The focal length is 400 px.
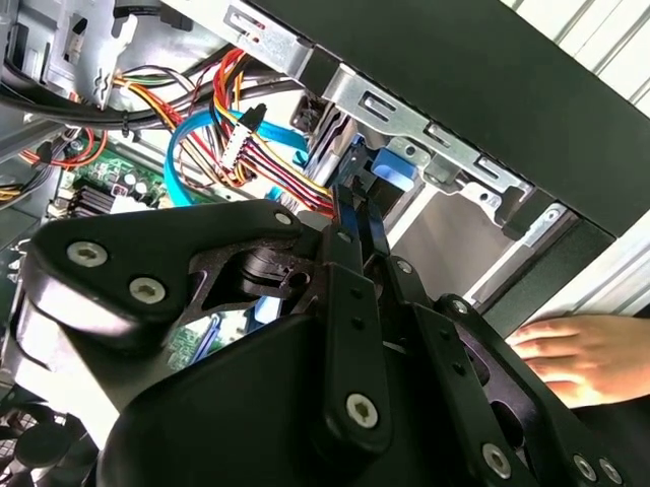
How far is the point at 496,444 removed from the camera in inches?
2.75

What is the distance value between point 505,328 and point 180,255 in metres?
0.144

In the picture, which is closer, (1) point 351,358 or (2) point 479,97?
(1) point 351,358

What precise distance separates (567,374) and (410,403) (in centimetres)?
35.4

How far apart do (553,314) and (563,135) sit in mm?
322

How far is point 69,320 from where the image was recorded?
0.220 ft

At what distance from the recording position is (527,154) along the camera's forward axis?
0.132 meters

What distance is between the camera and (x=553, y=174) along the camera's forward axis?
0.445 feet

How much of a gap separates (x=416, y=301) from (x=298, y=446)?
0.058m

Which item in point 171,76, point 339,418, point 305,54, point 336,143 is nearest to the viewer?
point 339,418

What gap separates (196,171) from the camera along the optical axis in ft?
1.008

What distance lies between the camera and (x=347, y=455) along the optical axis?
0.198 feet

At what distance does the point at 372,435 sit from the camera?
2.43 inches

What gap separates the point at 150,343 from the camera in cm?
6.9

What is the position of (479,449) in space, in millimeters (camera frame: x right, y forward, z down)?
(26, 67, 35)

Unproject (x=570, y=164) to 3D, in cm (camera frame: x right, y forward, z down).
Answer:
(8.3, 13.4, -2.6)

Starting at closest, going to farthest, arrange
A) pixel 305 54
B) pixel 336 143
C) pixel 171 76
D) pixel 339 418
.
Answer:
pixel 339 418 → pixel 305 54 → pixel 336 143 → pixel 171 76

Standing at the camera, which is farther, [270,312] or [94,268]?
[270,312]

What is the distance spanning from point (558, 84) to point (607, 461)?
10.2 cm

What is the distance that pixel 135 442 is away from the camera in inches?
2.09

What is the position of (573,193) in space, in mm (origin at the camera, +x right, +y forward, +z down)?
(87, 139, -17)

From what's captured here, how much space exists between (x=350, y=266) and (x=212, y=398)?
2.14 inches

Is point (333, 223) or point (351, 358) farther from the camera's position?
point (333, 223)
